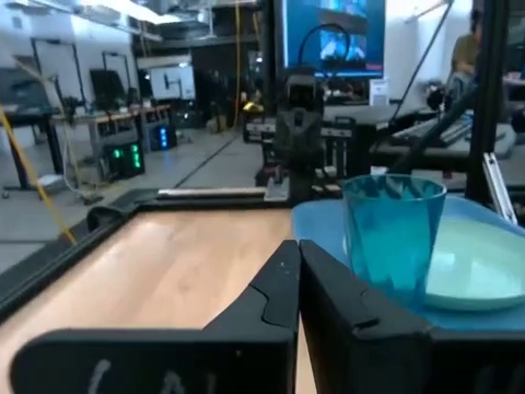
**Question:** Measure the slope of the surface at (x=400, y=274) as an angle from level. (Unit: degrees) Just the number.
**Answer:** 85

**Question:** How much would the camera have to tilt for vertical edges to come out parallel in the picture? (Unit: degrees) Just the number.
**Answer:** 18

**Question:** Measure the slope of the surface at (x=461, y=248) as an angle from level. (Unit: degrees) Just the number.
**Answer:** 7

